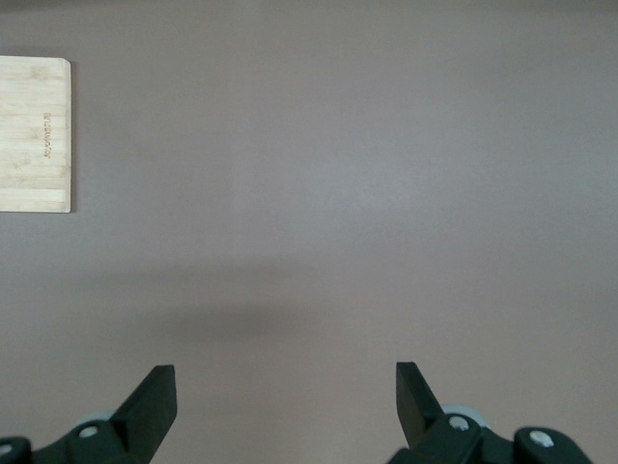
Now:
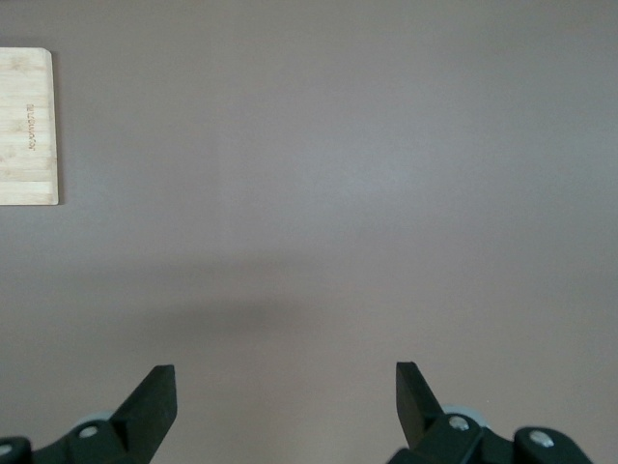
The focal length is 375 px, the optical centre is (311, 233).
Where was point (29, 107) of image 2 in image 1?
[46, 116]
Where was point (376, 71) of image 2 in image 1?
[390, 89]
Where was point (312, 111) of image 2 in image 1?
[326, 127]
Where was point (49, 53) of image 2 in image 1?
[69, 63]
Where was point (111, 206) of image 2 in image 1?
[123, 215]
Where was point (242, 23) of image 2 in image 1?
[260, 39]
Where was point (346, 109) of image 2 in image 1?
[359, 126]
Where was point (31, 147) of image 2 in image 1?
[46, 155]
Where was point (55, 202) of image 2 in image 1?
[67, 210]
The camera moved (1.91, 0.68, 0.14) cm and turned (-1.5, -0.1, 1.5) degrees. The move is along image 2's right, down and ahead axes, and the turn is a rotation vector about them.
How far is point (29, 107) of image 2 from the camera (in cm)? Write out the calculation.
In image 1: (46, 116)
Lens distortion: small
With the camera's turn undone = (46, 116) rotated by (1.5, 0.1, -1.5) degrees = (42, 112)
Shift in x = 42 - 29 = 13 px
Pixels from centre = 42 - 311 = -269 px
Depth = (focal length * move right - pixels from centre * move ahead) / shift = (375 * 1.91 - (-269) * 0.14) / 13 = (716.25 - (-37.66)) / 13 = 753.91 / 13 = 58.0 cm
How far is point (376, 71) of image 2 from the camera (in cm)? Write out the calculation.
In image 1: (390, 89)
Lens distortion: small
With the camera's turn undone = (390, 89) rotated by (1.5, 0.1, -1.5) degrees = (388, 76)
Shift in x = 388 - 376 = 12 px
Pixels from centre = 388 - 311 = 77 px
Depth = (focal length * move right - pixels from centre * move ahead) / shift = (375 * 1.91 - 77 * 0.14) / 12 = (716.25 - 10.78) / 12 = 705.47 / 12 = 58.8 cm
